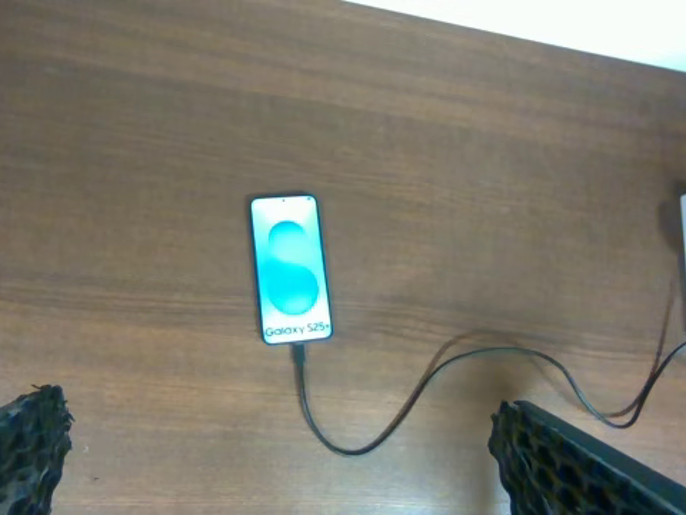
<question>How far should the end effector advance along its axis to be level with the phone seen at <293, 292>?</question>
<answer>Around 36 cm</answer>
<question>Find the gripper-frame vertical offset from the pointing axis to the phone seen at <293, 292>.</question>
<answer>18 cm down</answer>
